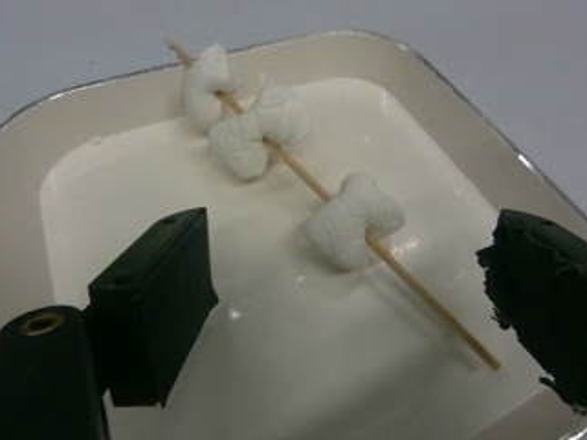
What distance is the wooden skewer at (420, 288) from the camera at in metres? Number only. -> 0.108
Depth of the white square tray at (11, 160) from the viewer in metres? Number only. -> 0.124
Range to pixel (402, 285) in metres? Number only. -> 0.117
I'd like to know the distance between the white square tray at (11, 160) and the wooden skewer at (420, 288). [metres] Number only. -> 0.127
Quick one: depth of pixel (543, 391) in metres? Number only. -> 0.099
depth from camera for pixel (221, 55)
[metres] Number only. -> 0.137
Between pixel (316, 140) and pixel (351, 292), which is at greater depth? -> pixel (316, 140)
